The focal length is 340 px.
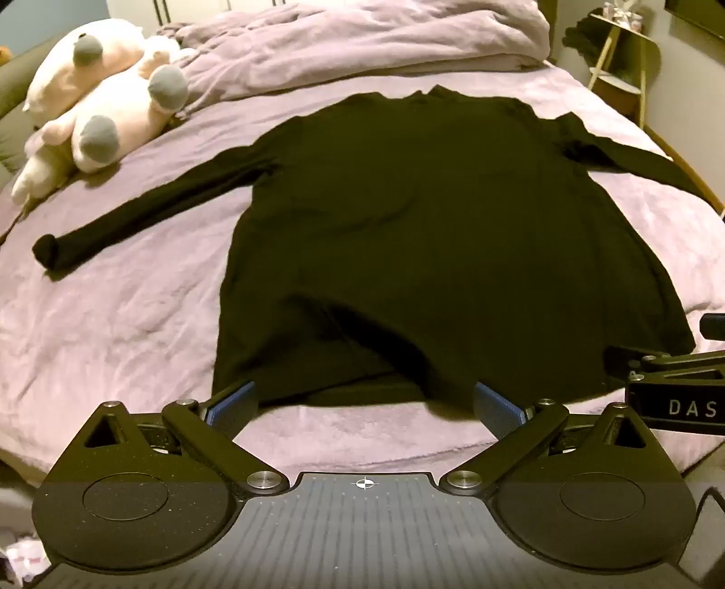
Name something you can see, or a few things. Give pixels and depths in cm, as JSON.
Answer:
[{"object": "bunched lilac duvet", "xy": [363, 40], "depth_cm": 62.5}]

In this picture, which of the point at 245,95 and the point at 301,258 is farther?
the point at 245,95

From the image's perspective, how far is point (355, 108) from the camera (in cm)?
49.5

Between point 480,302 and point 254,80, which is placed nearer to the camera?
point 480,302

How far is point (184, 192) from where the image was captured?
1.302 feet

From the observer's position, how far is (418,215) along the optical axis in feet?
1.07

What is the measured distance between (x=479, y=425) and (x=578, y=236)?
218 mm

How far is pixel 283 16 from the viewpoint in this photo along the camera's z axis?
696mm

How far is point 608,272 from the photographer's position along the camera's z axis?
0.26 m

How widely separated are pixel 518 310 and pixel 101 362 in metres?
0.40

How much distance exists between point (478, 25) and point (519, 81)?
170 millimetres

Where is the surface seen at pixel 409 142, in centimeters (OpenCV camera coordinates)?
(6.0, -20.9, 41.3)

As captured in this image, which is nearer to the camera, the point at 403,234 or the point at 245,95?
the point at 403,234

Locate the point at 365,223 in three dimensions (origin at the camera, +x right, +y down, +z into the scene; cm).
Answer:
(0.1, -7.4, 32.3)

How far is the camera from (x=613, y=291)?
25.3 centimetres

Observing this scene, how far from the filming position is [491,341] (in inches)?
9.70

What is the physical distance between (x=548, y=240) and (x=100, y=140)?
2.457 feet

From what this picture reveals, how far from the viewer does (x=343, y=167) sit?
1.263 feet
